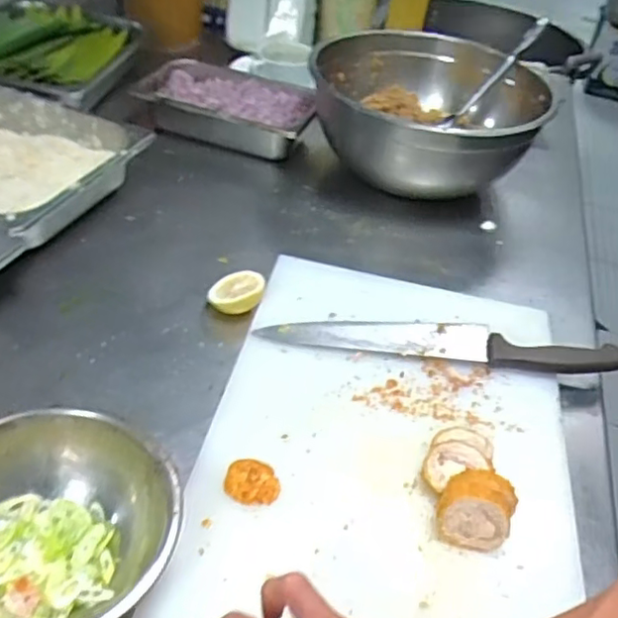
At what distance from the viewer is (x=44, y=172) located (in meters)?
0.82

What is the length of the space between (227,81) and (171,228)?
0.38 metres

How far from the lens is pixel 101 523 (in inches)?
18.93

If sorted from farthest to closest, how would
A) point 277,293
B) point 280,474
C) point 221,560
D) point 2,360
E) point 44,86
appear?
point 44,86
point 277,293
point 2,360
point 280,474
point 221,560

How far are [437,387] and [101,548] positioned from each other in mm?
324

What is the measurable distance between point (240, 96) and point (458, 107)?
1.118ft

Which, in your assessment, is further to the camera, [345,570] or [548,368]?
[548,368]

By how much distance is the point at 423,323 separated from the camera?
67.5 centimetres

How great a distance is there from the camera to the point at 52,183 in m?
0.79

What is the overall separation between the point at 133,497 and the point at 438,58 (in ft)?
2.81

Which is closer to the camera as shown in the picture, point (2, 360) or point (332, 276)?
point (2, 360)

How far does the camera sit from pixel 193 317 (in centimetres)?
67.7

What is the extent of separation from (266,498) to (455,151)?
481 millimetres

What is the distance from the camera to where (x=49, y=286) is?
0.70 meters

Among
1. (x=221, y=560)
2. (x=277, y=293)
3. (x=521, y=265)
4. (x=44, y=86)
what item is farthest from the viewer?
(x=44, y=86)

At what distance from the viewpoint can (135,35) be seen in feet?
3.86

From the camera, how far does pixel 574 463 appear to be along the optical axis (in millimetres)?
585

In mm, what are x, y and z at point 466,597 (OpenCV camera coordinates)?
(113, 207, 462)

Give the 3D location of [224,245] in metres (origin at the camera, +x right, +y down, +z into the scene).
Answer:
(-0.102, -0.077, 0.780)

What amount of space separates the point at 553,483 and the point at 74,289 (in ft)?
1.69

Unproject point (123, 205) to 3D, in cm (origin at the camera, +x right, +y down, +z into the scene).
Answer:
(-23.6, -13.2, 82.2)

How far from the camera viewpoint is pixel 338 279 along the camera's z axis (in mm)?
722

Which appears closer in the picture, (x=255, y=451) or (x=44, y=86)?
(x=255, y=451)
